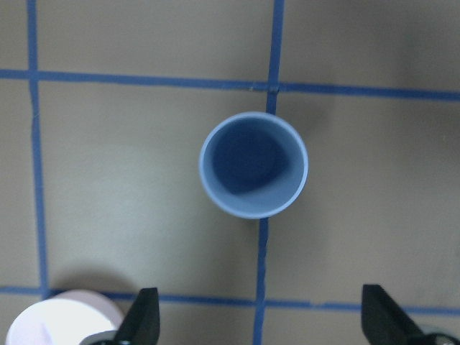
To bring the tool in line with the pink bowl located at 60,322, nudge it left.
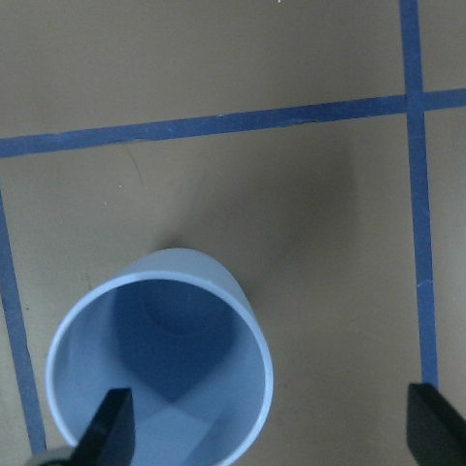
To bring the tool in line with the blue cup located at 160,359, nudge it left.
